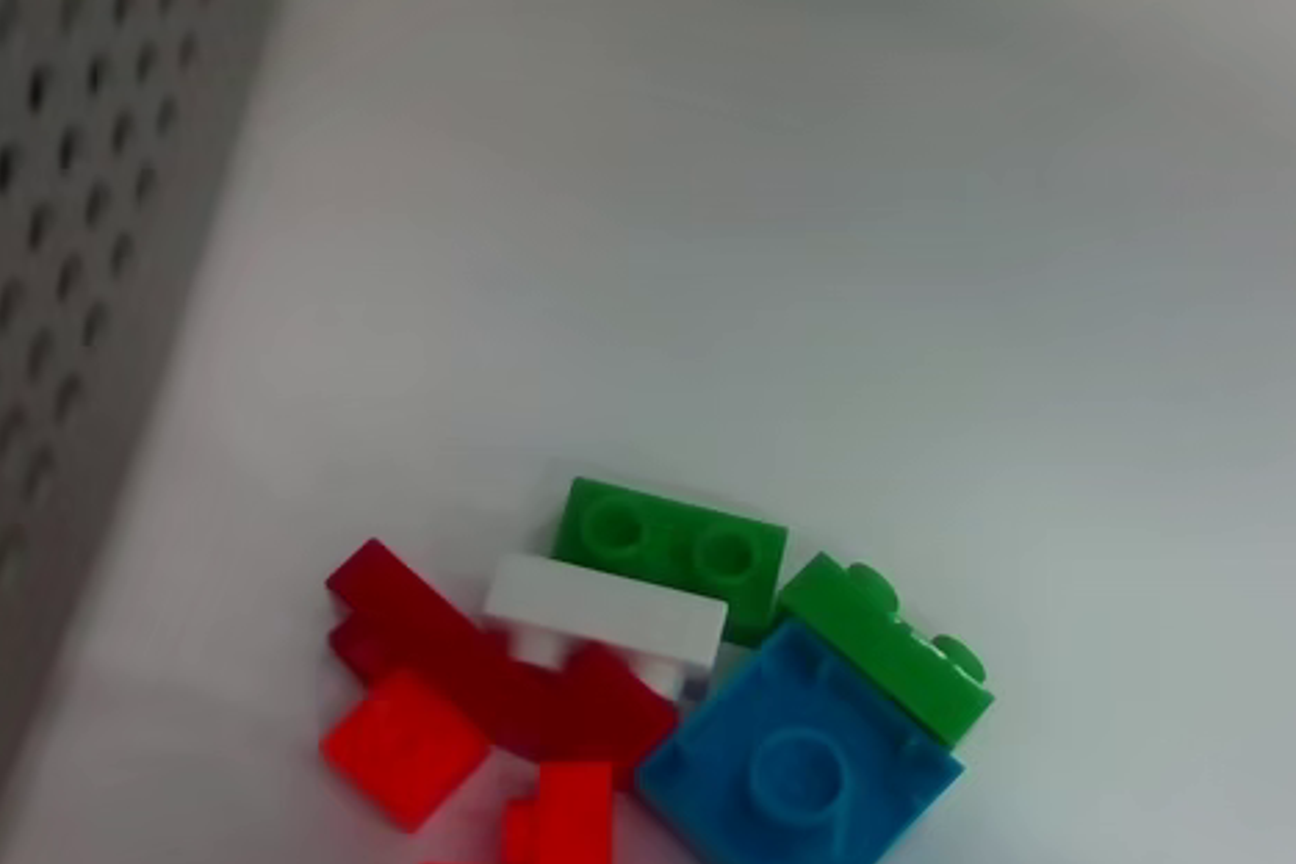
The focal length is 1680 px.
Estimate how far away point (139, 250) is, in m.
0.21
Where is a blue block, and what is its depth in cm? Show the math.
Pixel: (796, 779)
Opposite edges: (709, 863), (879, 693)
Apparent size = sqrt((879 - 709)**2 + (863 - 693)**2) = 240 px
Actual size ~ 3.3 cm
Depth = focal length * actual size / apparent size = 1680 * 3.3 / 240 = 23.1 cm
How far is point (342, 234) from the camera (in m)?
0.25
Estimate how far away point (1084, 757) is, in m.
0.24
